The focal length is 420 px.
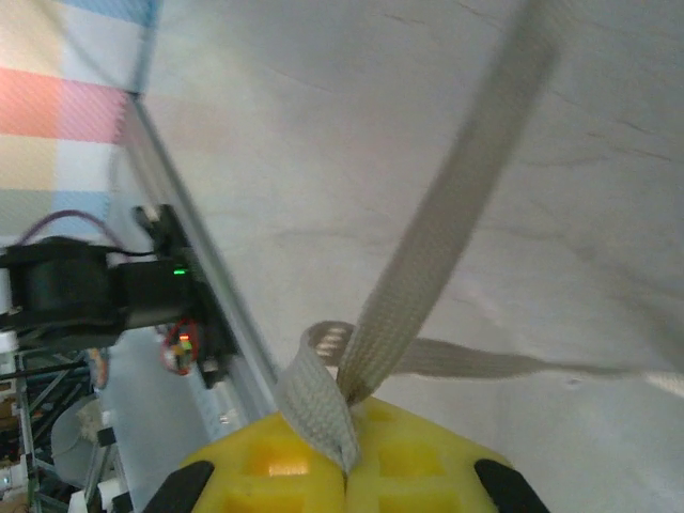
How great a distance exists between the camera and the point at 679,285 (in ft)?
0.420

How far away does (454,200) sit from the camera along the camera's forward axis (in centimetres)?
18.6

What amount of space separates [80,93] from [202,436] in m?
0.449

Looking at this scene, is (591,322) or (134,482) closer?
(591,322)

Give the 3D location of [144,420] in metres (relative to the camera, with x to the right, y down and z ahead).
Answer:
(-0.267, 0.226, 0.579)

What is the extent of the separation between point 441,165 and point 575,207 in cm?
6.1

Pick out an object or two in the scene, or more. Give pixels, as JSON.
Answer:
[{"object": "cream lace", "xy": [428, 278]}]

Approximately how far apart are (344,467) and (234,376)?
1.059ft

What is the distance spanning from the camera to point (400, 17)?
0.665ft

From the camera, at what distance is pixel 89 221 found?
66.5 centimetres

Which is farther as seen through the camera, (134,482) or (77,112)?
(134,482)

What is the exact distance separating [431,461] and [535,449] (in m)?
0.122

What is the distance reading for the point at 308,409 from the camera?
0.080m

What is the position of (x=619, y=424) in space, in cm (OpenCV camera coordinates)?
(9.7, 5.7, 14.3)

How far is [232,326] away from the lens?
13.89 inches

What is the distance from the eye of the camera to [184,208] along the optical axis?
422mm

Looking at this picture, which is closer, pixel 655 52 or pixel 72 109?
pixel 655 52

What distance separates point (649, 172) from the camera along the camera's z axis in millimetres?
132
